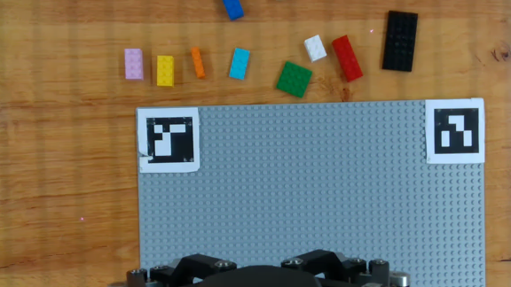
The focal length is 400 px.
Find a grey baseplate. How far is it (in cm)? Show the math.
Position in the image: (314, 179)
Edges: (139, 207), (484, 203)
Apparent span = √((484 - 139)² + (207 - 203)²) = 345 px
Real span ≈ 38.1 cm
Distance from the camera = focal length × real span / apparent span = 400 × 38.1 / 345 = 44.2 cm
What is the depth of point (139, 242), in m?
0.444
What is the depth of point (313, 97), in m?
0.445
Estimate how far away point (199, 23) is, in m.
0.440
